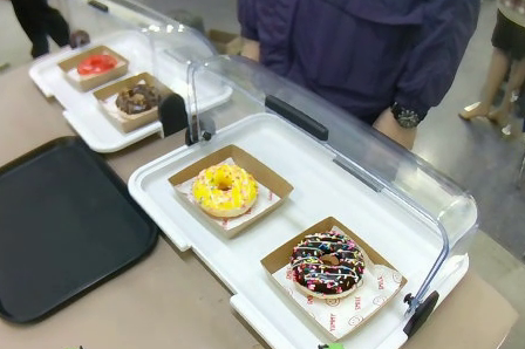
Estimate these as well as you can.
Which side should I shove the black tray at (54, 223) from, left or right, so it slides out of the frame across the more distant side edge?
Left
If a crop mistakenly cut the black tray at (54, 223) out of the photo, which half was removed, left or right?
Left
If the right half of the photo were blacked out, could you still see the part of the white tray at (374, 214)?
No
